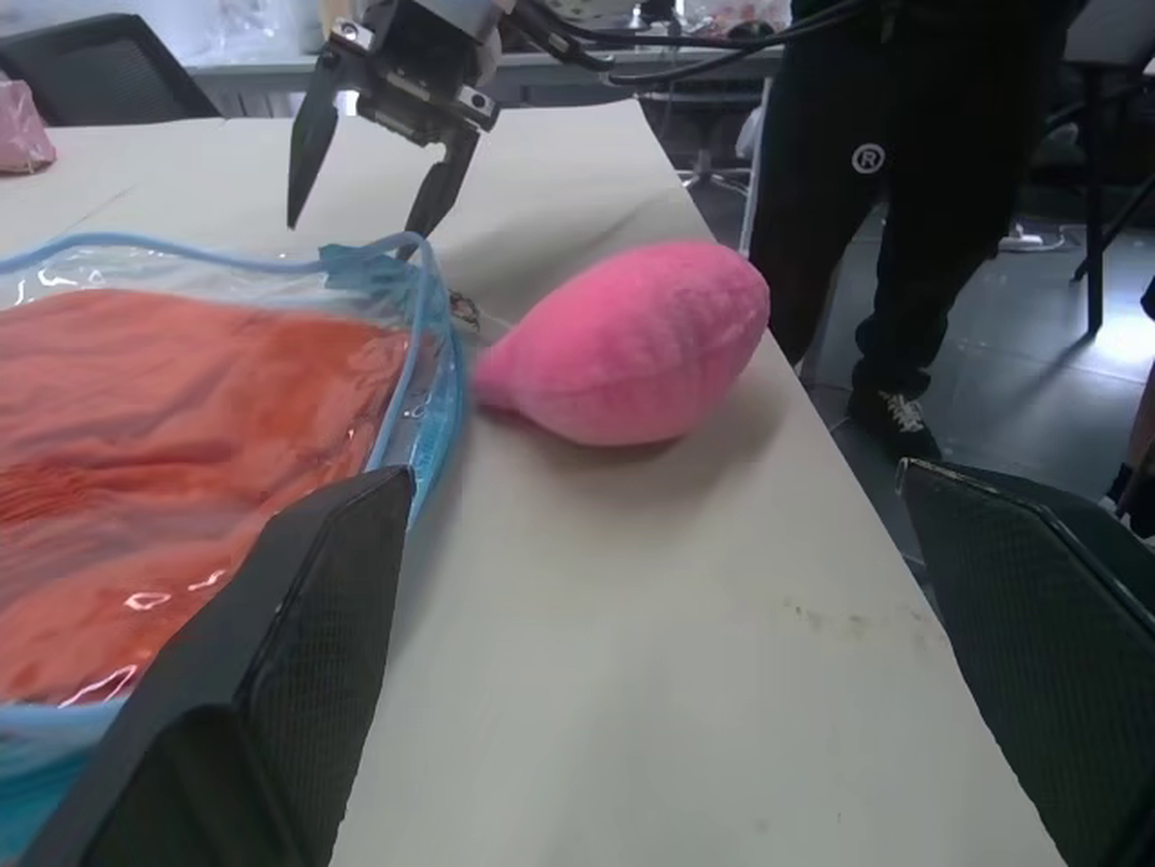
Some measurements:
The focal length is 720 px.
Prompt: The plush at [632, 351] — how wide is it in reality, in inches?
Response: About 3.3 in, judging by the image.

